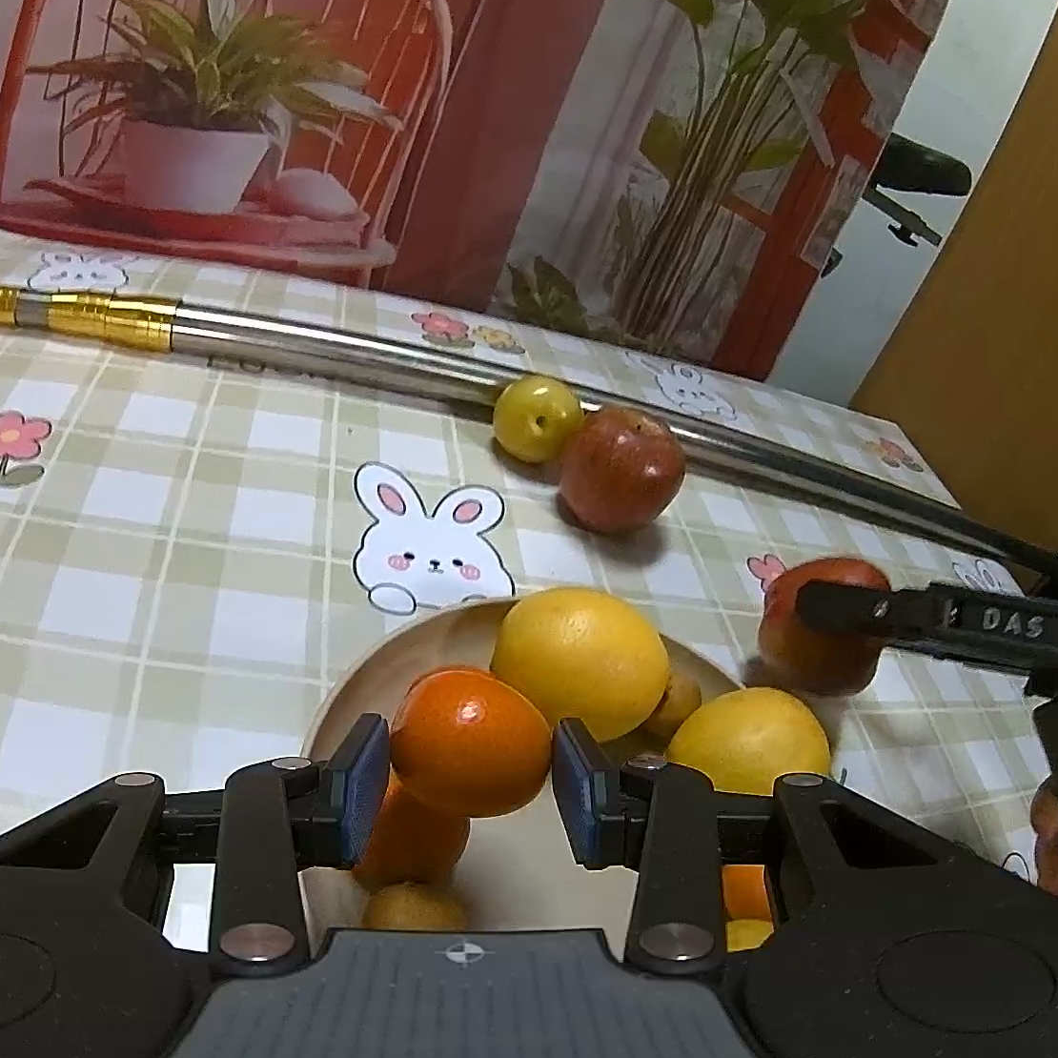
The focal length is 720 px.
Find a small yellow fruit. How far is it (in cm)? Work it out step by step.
Position in the image: (535, 417)
Opposite edges: (507, 456), (560, 381)
Size in pixels = sqrt((560 - 507)^2 + (456 - 381)^2) = 92 px
Actual size: about 4.9 cm
Depth = focal length * actual size / size in pixels = 720 * 4.9 / 92 = 38.3 cm
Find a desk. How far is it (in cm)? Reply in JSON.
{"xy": [99, 539], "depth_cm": 26.4}
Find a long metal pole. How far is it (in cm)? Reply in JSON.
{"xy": [309, 359], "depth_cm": 37.7}
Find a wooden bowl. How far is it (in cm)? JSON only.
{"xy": [385, 672], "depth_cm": 23.4}
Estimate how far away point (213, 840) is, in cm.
9.1
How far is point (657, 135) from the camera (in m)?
0.612
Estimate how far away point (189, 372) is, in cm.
35.9
